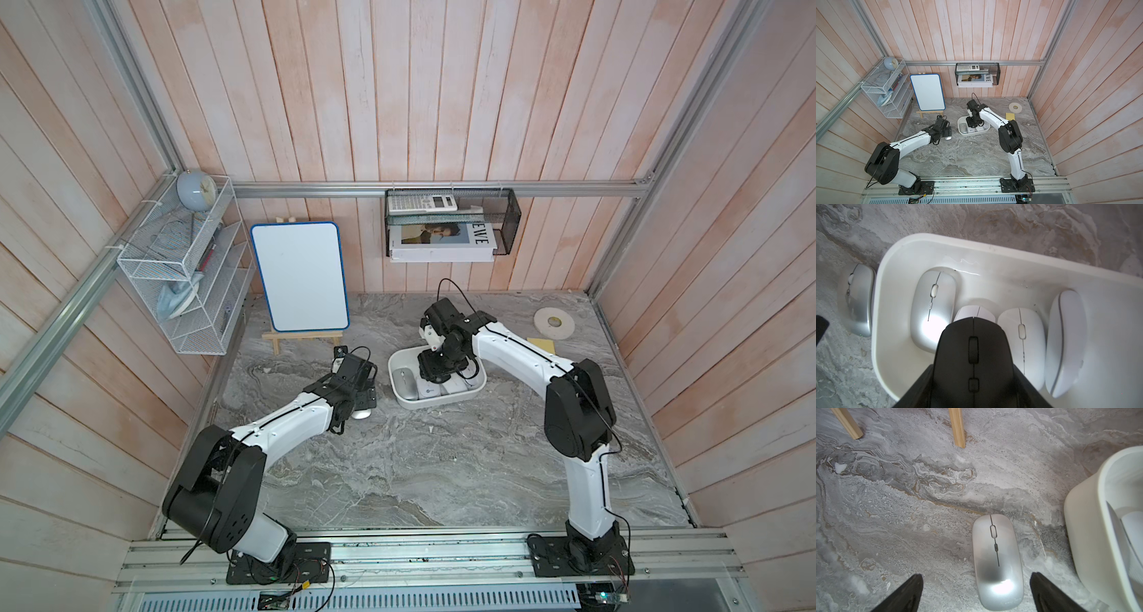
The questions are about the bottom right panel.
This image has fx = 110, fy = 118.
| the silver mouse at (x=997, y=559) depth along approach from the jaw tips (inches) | 1.3 |
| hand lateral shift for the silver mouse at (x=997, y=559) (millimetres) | 24 right |
